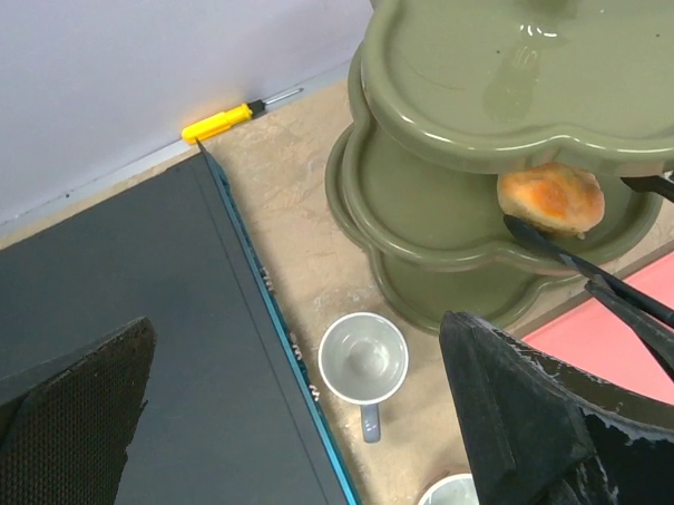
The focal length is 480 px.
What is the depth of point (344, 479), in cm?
38.5
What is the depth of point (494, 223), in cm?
32.1
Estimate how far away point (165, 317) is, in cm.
43.9
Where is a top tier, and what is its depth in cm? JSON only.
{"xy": [589, 69], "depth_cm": 23.1}
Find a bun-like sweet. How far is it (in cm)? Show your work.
Position in the image: (550, 195)
Edge pixels: (497, 190), (604, 205)
Apparent size = √((604 - 497)² + (205 - 190)²) = 108 px
Physical size ≈ 6.3 cm
Distance = focal length × physical size / apparent size = 480 × 6.3 / 108 = 28.0 cm
